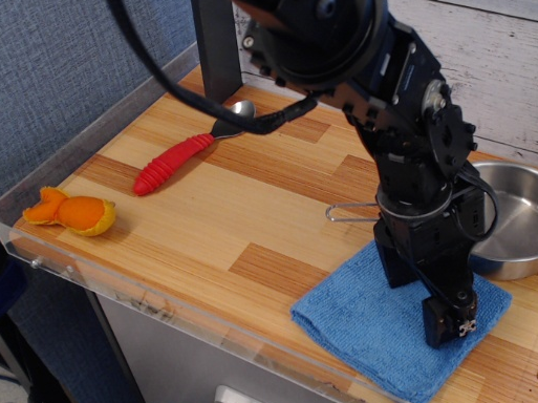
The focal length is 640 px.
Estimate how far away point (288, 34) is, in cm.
22.0
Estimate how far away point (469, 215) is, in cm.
34.9
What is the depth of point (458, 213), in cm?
34.4
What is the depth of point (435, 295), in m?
0.367
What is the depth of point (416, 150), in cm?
30.8
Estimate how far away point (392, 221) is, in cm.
36.4
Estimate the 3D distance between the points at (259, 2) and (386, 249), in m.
0.231
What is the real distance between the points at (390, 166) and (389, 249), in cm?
9.9
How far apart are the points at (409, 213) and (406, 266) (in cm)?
10.3
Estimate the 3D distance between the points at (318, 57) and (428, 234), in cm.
15.2
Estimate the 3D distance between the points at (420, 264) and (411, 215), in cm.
4.5
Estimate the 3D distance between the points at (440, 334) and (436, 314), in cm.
1.9
